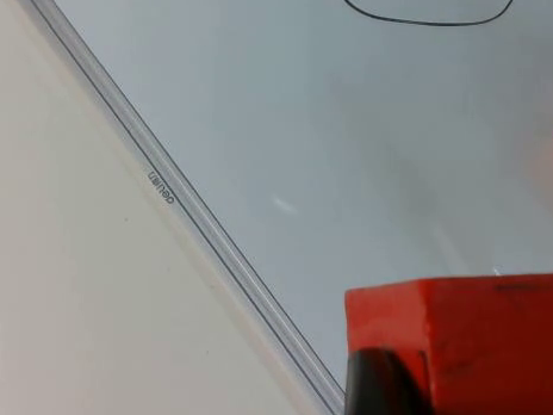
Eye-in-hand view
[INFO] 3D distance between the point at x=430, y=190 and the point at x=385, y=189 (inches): 1
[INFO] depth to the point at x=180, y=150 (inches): 16
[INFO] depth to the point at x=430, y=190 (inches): 16
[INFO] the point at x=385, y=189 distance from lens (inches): 16
